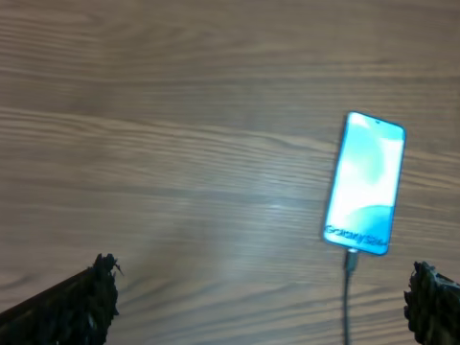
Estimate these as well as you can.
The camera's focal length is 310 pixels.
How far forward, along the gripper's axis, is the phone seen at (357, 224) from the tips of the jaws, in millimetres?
214 millimetres.
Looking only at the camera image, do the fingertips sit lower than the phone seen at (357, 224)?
Yes.
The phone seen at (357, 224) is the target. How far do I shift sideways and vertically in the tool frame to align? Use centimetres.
Right 10.2 centimetres, down 13.1 centimetres.
